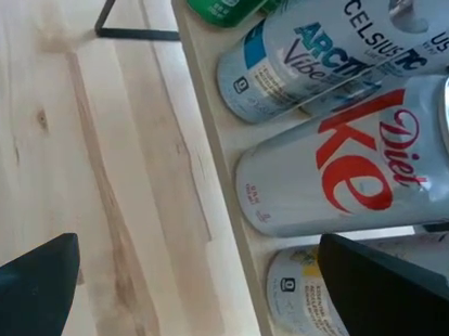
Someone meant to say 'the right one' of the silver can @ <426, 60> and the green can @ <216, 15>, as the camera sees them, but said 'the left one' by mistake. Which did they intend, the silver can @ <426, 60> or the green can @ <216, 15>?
the silver can
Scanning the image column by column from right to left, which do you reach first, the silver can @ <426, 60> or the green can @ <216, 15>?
the silver can
